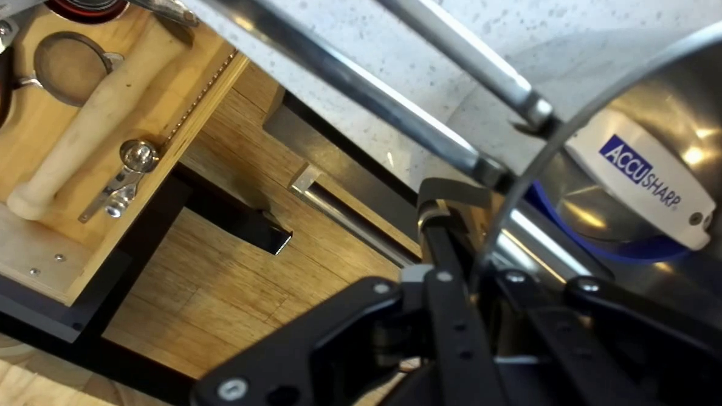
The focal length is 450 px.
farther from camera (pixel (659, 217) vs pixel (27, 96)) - pixel (27, 96)
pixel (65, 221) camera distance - 55.6 centimetres
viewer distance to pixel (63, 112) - 50.5 centimetres
